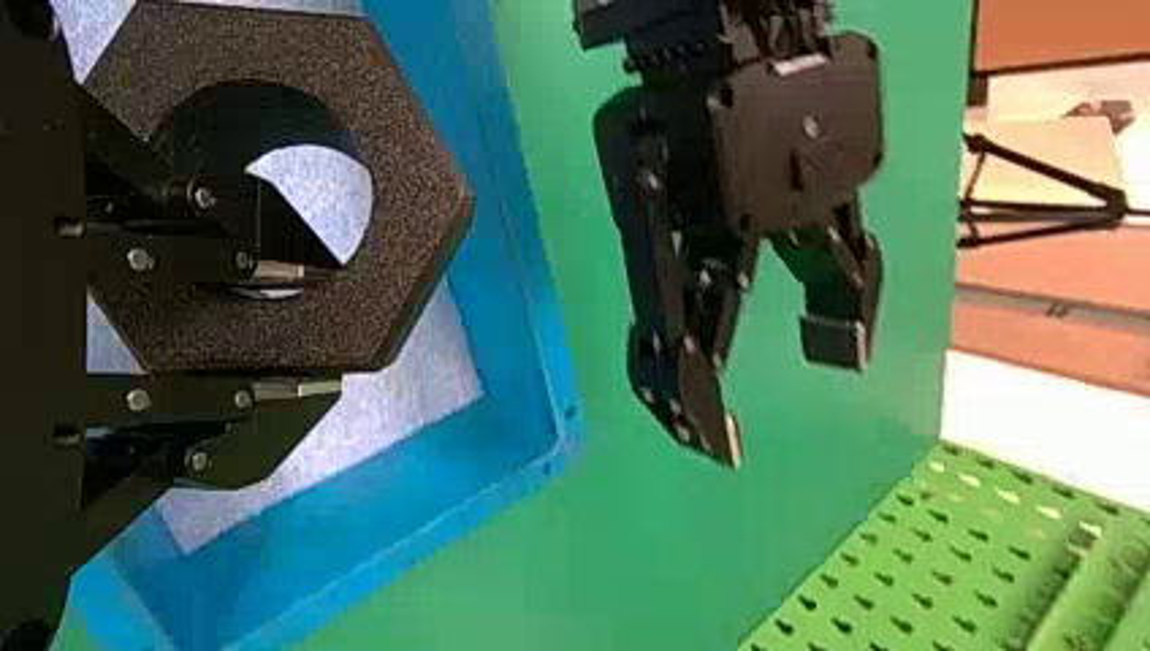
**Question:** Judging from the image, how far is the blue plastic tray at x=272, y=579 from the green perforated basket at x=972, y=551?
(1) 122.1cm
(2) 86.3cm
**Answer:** (2) 86.3cm

